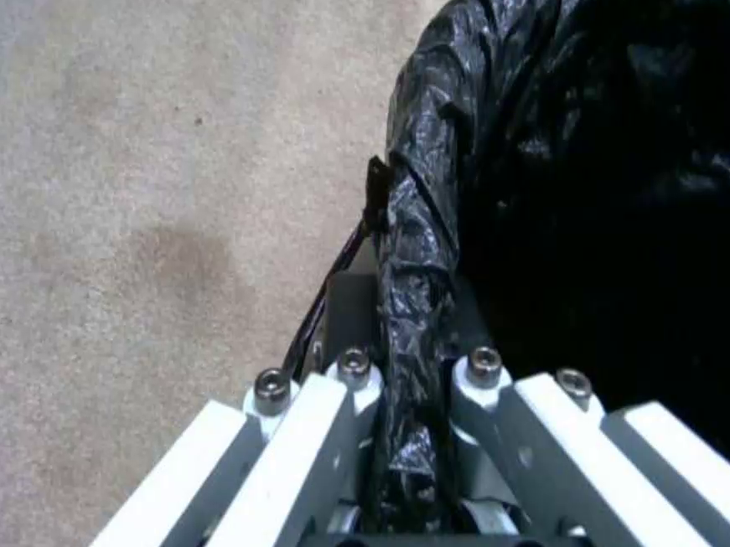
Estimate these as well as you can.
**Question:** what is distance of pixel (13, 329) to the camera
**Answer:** 30.2 cm.

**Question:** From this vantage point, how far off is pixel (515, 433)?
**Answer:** 7.7 cm.

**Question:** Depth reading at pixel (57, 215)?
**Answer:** 33.5 cm.

